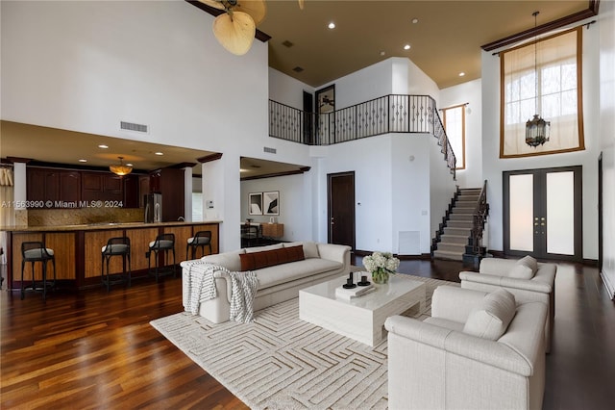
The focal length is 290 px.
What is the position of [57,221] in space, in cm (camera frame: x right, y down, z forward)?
(-692, 46, 796)

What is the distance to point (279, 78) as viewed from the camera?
364 inches

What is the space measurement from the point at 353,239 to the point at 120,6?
7.13m

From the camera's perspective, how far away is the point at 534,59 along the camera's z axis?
7.07 m

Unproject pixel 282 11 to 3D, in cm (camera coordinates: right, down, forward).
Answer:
(-54, -424, 630)

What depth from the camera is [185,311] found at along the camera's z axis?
148 inches

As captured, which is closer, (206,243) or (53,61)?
(53,61)

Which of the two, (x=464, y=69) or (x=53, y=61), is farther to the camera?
(x=464, y=69)

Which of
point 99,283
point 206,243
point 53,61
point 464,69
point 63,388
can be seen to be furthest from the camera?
point 464,69

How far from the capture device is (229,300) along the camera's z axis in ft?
11.2

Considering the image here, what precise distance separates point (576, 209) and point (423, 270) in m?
3.88

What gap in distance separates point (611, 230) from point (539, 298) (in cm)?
324

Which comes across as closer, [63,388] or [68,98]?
[63,388]

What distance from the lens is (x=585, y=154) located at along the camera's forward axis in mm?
6449

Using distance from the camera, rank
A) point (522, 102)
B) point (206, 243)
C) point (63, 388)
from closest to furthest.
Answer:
1. point (63, 388)
2. point (206, 243)
3. point (522, 102)

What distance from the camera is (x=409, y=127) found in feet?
27.4

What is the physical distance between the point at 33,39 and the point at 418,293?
6.40 meters

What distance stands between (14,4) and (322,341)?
605 centimetres

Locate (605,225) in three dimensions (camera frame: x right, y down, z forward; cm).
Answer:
(508, 35, 491)

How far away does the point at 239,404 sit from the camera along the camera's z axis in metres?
2.01

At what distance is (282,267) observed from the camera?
432cm

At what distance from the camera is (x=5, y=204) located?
6922mm

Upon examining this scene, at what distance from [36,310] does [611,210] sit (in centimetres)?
828
